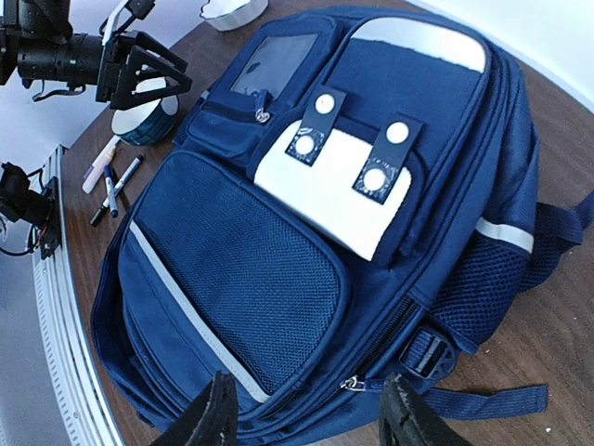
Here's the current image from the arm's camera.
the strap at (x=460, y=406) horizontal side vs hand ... right
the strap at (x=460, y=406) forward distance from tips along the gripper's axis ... 65 mm
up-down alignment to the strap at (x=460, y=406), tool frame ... down by 135 mm
